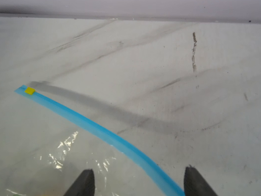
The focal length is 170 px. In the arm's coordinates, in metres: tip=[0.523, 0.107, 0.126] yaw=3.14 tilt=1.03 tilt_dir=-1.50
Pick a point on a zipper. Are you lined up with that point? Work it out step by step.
Zipper: pixel (103, 133)
Spot straight below the gripper: (146, 184)
Error right in the picture ≈ -0.052 m
Error up in the picture ≈ 0.053 m
Picture right, in the arm's axes = (cos(yaw), sin(yaw)) = (cos(3.14), sin(3.14)) = (-1.000, 0.002)
Picture up, in the arm's axes = (-sin(yaw), cos(yaw)) = (-0.002, -1.000)
Move = error right × picture right + error up × picture up = -0.052 × (-1.000, 0.002) + 0.053 × (-0.002, -1.000) = (0.052, -0.053) m
Goal = tip + move = (0.523, 0.107) + (0.052, -0.053) = (0.575, 0.054) m
Length of the move = √(0.052² + (-0.053)²) = 0.074 m
Lined up (within 0.02 m)? 0.074 ≥ 0.02, so no
